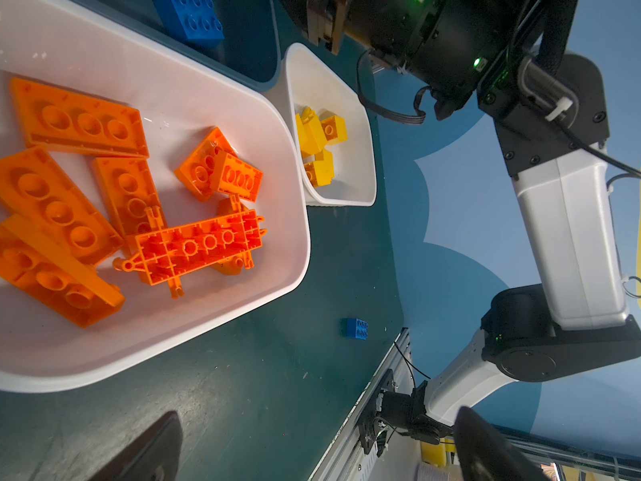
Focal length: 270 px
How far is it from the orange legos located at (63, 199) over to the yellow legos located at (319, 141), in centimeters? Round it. roughly 29 centimeters
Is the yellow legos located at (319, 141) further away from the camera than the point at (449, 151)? No
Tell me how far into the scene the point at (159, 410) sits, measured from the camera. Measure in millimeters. I'd say 197 millimeters.
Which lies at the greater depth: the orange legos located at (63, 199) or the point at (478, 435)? My answer is the orange legos located at (63, 199).
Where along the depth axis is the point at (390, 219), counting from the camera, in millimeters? Looks like 804 millimeters.
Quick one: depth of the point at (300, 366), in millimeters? Roughly 351 millimeters.
